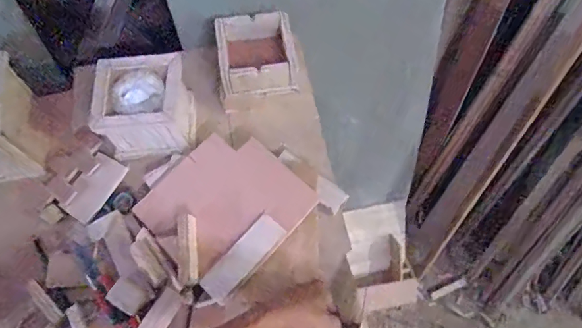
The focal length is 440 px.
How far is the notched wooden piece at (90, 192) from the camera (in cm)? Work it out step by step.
Opposite edges: (114, 159), (71, 216)
Physical span: about 10.2 cm
Span in the image = sqrt((114 - 71)^2 + (216 - 159)^2) = 71 px
Distance from the camera = focal length * physical span / span in the image = 440 * 10.2 / 71 = 63.2 cm
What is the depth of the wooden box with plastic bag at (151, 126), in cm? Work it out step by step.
Opposite edges: (139, 55), (139, 159)
Physical span: about 14.7 cm
Span in the image = 159 - 55 = 104 px
Distance from the camera = focal length * physical span / span in the image = 440 * 14.7 / 104 = 62.2 cm
